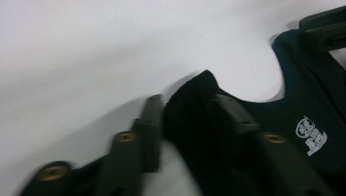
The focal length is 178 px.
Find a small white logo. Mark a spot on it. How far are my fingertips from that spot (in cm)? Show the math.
Where the fingertips would meet: at (187, 109), depth ≈ 11.4 cm
Small white logo: at (310, 136), depth ≈ 14.0 cm
Forward = object depth − fingertip depth = 14.0 − 11.4 = 2.6 cm
Right of the fingertips ≈ 10.0 cm
Down from the fingertips ≈ 2.3 cm
Straight-line distance = √(forward² + right² + down²) = √(2.6² + 10.0² + 2.3²) = 10.6 cm
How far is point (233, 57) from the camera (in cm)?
15.7
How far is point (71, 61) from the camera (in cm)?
11.3
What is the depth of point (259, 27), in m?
0.188
